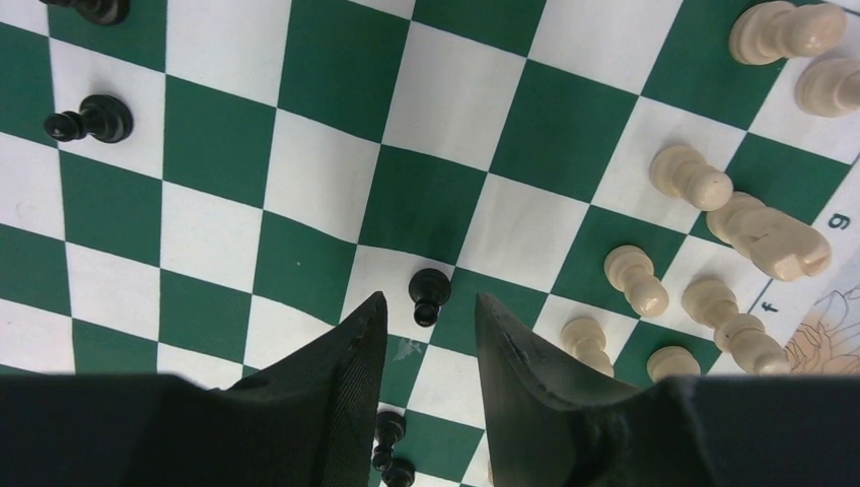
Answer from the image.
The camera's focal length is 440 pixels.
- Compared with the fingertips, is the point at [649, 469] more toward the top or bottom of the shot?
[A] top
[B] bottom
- B
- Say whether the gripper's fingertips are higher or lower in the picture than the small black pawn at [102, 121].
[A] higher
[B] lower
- B
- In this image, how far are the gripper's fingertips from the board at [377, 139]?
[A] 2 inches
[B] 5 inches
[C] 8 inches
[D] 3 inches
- A
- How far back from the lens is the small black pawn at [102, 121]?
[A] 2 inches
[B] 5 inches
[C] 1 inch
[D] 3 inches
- B
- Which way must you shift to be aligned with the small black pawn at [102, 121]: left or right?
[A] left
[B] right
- A
